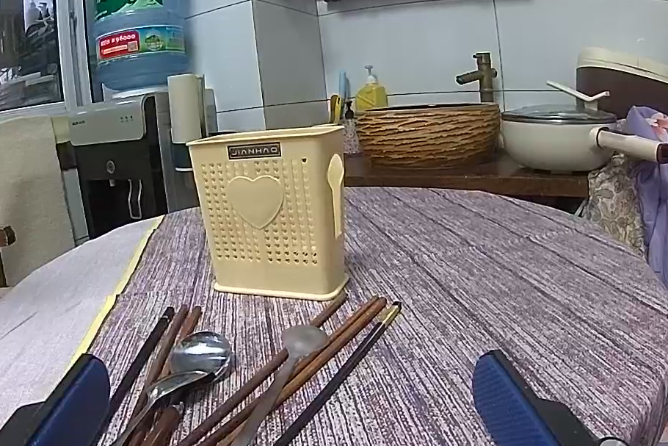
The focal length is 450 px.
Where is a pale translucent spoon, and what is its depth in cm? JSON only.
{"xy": [280, 384], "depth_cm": 28.6}
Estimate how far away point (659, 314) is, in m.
0.283
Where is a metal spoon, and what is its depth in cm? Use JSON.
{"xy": [185, 369], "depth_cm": 30.2}
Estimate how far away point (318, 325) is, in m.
0.364
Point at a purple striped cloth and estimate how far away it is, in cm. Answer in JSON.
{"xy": [471, 311], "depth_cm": 35.7}
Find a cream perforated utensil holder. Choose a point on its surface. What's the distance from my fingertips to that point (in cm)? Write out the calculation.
Where the fingertips would meet: at (291, 351), depth ≈ 12.9 cm
Cream perforated utensil holder: at (273, 215), depth ≈ 40.9 cm
Ahead = object depth - fingertip depth = 40.9 - 12.9 = 28.0 cm
Right of the fingertips ≈ -1.4 cm
Down from the fingertips ≈ -4.6 cm
Total distance = √(ahead² + right² + down²) = √(28.0² + (-1.4)² + (-4.6)²) = 28.4 cm
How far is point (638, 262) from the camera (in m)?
0.380
